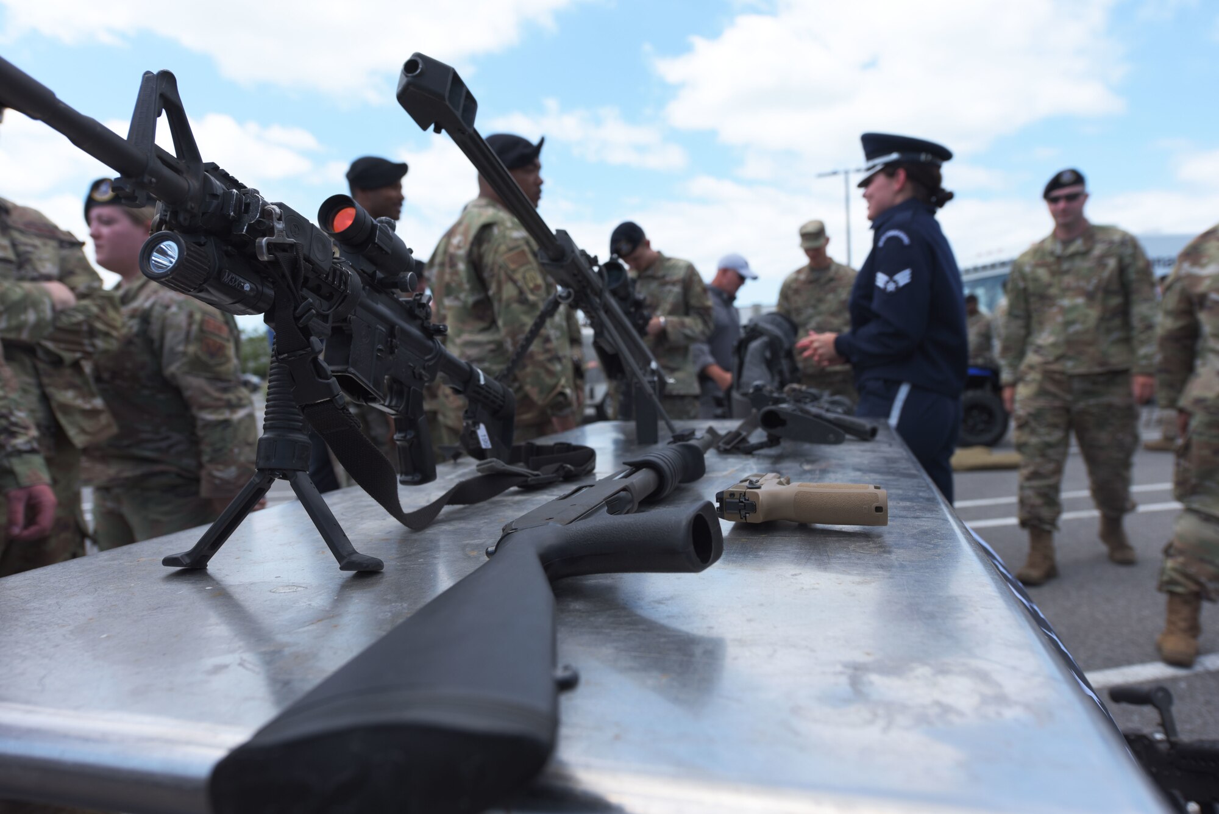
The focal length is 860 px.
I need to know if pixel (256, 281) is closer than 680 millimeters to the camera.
No.
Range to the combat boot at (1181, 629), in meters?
2.272 meters.
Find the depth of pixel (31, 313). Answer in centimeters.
193.5 centimeters.
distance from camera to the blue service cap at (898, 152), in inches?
93.0 inches.
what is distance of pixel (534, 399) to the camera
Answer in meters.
2.447 meters.
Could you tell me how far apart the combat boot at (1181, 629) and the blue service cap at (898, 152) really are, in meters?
1.474 meters.
